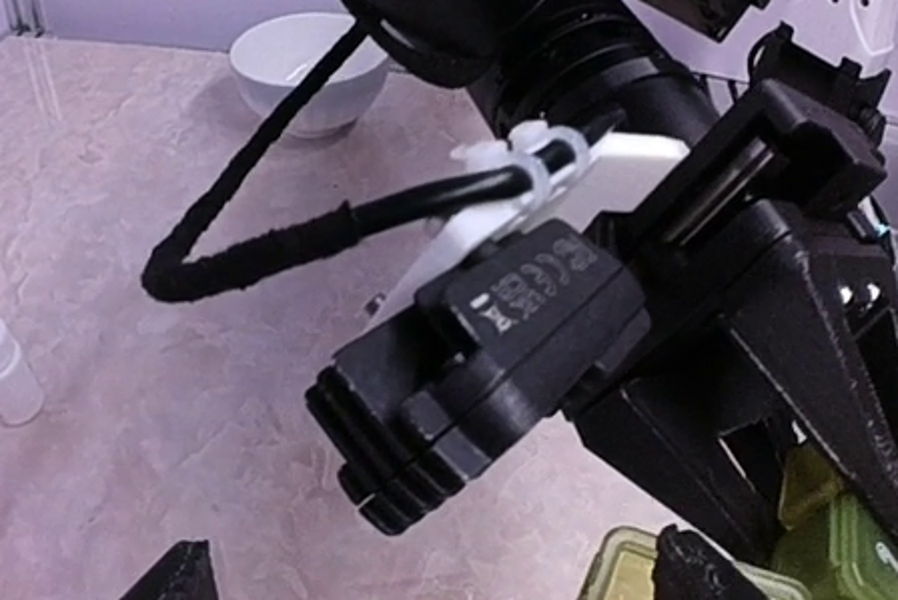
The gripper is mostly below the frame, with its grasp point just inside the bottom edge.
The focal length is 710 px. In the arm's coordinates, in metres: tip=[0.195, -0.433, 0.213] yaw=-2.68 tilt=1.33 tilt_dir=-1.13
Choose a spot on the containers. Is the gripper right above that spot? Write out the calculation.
Containers: pixel (856, 574)
Where the gripper would land: (435, 574)
Error right in the image ≈ 0.075 m
Error up in the image ≈ -0.005 m
Image right, in the arm's axes = (cos(yaw), sin(yaw)) = (cos(-2.68), sin(-2.68)) = (-0.895, -0.445)
Image up, in the arm's axes = (-sin(yaw), cos(yaw)) = (0.445, -0.895)
Move = error right × image right + error up × image up = 0.075 × (-0.895, -0.445) + (-0.005) × (0.445, -0.895) = (-0.069, -0.029) m
Target = tip + move = (0.195, -0.433) + (-0.069, -0.029) = (0.126, -0.462) m
Length of the move = √((-0.069)² + (-0.029)²) = 0.075 m
Lined up (within 0.02 m)? 0.075 ≥ 0.02, so no
